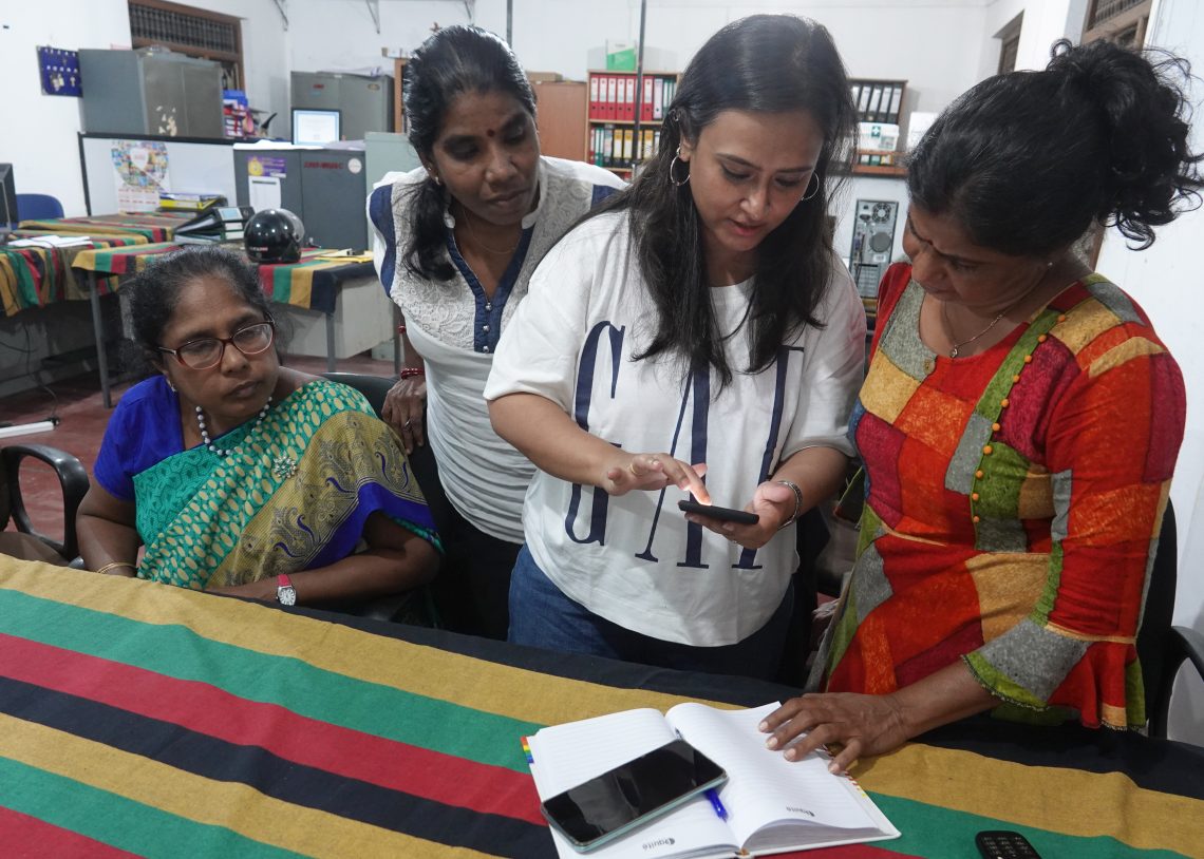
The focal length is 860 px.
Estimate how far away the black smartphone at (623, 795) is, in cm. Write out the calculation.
Opposite edges: (557, 831), (710, 759)
Actual size across the view ~ 16.7 cm
Size in the image = sqrt((710 - 557)**2 + (831 - 759)**2) = 169 px
Distance = focal length * actual size / size in the image = 860 * 16.7 / 169 = 85.0 cm
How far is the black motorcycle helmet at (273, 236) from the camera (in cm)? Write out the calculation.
Opposite edges: (243, 235), (304, 235)
Actual size across the view ~ 27.7 cm
Size in the image = 304 - 243 = 61 px
Distance = focal length * actual size / size in the image = 860 * 27.7 / 61 = 390.5 cm
